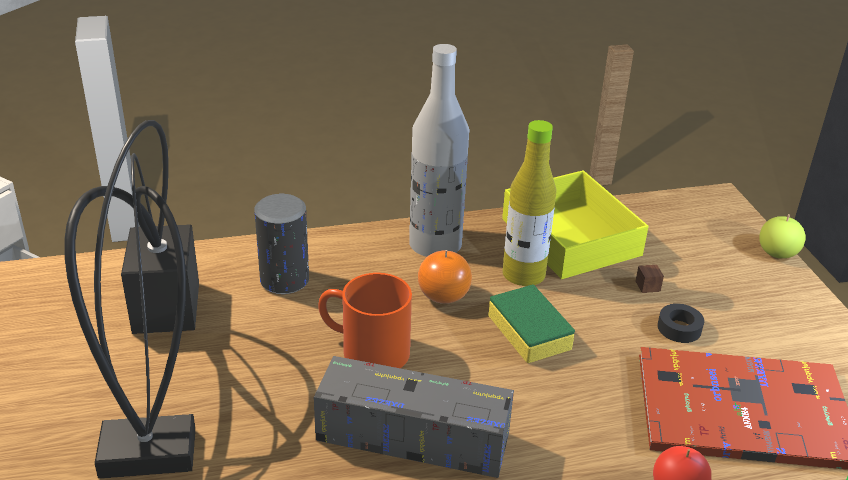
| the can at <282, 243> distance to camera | 1.26 m |
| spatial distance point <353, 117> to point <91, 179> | 0.97 m |
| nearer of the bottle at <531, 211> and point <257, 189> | The bottle at <531, 211> |
